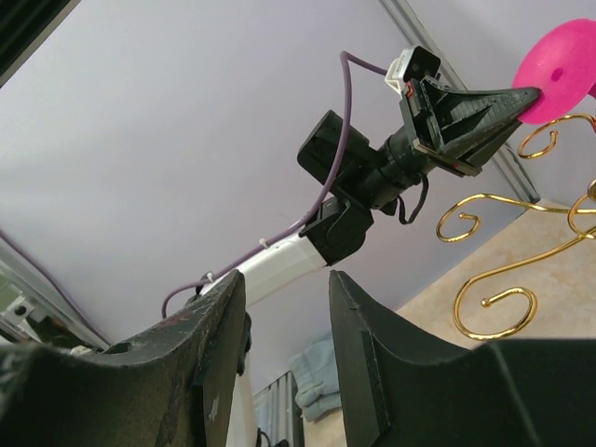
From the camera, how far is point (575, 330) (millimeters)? It's about 523 mm away.
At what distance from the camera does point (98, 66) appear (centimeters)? Roughly 73.5 cm from the viewpoint.
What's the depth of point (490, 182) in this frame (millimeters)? I'd say 835 mm.
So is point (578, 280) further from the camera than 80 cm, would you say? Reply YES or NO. NO.
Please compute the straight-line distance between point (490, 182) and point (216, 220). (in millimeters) 637 mm
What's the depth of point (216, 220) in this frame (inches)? About 33.1 in from the camera.
